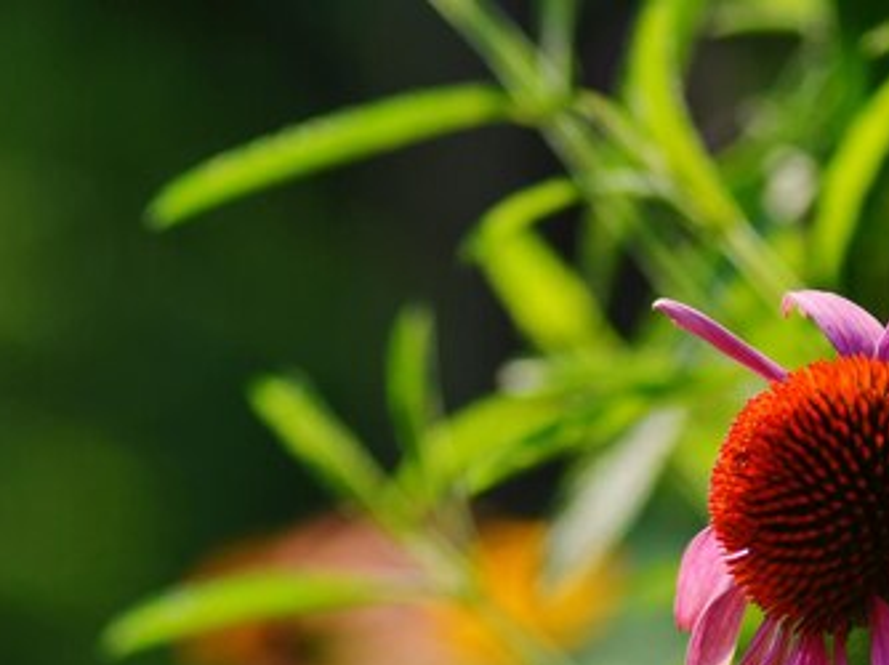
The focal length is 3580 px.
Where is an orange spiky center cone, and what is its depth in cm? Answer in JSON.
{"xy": [826, 488], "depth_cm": 41.1}
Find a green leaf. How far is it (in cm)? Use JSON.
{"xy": [326, 147], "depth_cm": 58.0}
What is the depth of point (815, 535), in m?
0.411
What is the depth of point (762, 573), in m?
0.419
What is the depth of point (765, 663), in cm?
42.3
